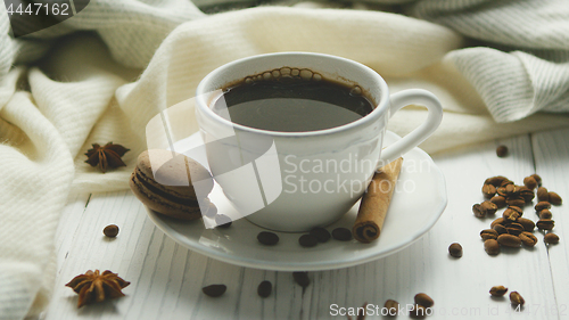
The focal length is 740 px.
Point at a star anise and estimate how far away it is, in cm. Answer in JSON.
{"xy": [97, 286], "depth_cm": 34.9}
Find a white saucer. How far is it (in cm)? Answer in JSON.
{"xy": [330, 254], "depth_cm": 35.0}
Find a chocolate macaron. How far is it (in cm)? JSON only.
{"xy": [172, 185], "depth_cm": 36.7}
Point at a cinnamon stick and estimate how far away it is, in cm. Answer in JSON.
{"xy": [376, 203], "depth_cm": 37.5}
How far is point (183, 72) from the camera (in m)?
0.49
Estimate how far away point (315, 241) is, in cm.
35.9
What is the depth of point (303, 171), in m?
0.34
